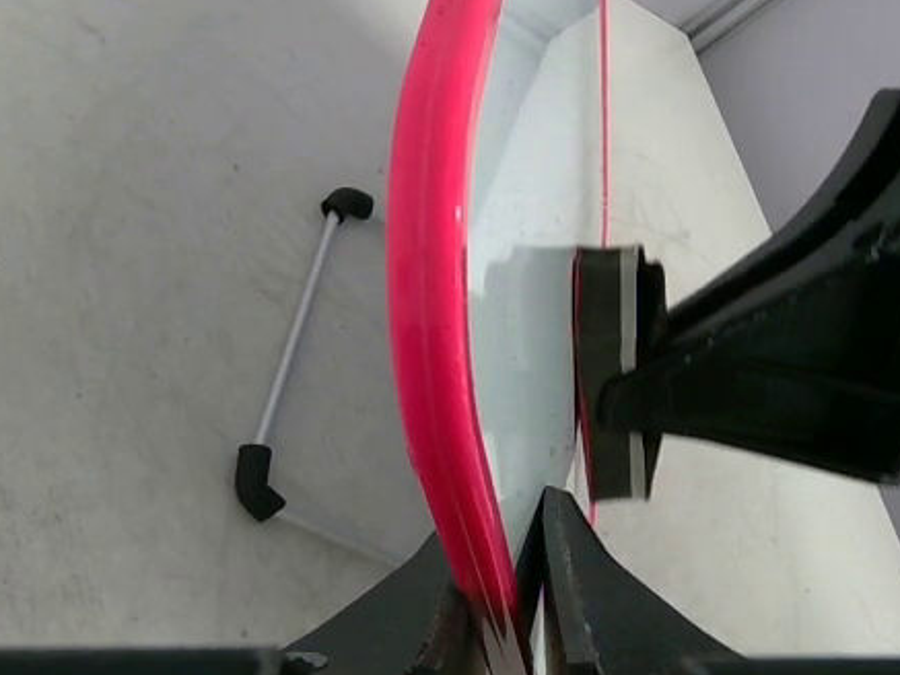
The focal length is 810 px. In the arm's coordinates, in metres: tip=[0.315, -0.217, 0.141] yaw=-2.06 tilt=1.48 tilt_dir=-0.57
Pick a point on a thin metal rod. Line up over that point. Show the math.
Thin metal rod: at (332, 219)
Going straight down, the gripper lands at: (190, 658)
Gap right in the picture: about 0.019 m
Gap up in the picture: about 0.189 m
Picture right, in the arm's axes = (cos(yaw), sin(yaw)) = (cos(-2.06), sin(-2.06)) = (-0.470, -0.883)
Picture up, in the arm's axes = (-sin(yaw), cos(yaw)) = (0.883, -0.470)
Move = gap right * picture right + gap up * picture up = 0.019 * (-0.470, -0.883) + 0.189 * (0.883, -0.470) = (0.158, -0.106) m
Target = tip + move = (0.315, -0.217) + (0.158, -0.106) = (0.473, -0.323) m
Distance to move = sqrt(0.158^2 + (-0.106)^2) = 0.190 m
Lined up to begin with (within 0.02 m)? 0.190 >= 0.02, so no
